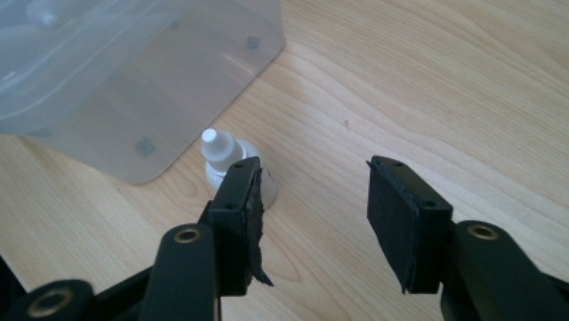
[request] is the point at (40, 23) closer than 3 inches to the camera
Reply YES or NO.
[reply] NO
[request] Depth-wise, the bottle seen at (221, 149) or the point at (457, 24): which comes first? Answer in a sentence.
[reply] The nearer to the camera, of the bottle seen at (221, 149) and the point at (457, 24), is the bottle seen at (221, 149).
[request] is the point at (261, 13) more distant from the lens than the point at (384, 286)
Reply YES or NO.
[reply] YES
[request] Distance of the point at (448, 173) from the lens (inches)? Answer in a sentence.
[reply] The camera sees the point at (448, 173) at a depth of 7.7 inches.
[request] Estimate the camera's range to the point at (226, 148). Report lengths in inches. Tell me briefly.
[reply] The point at (226, 148) sits 5.4 inches from the camera.
[request] If I drew a straight line from the point at (261, 13) to the bottle seen at (221, 149), how long would it be (inches)? Answer in a sentence.
[reply] The distance of the point at (261, 13) from the bottle seen at (221, 149) is about 4.5 inches.
[request] Range to the point at (137, 71) (inches)? Answer in a sentence.
[reply] Measured from the camera, the point at (137, 71) is 6.0 inches away.
[request] So how far is the point at (457, 24) from the point at (137, 71) (inches)? Answer in a sentence.
[reply] The actual distance between the point at (457, 24) and the point at (137, 71) is close to 9.1 inches.
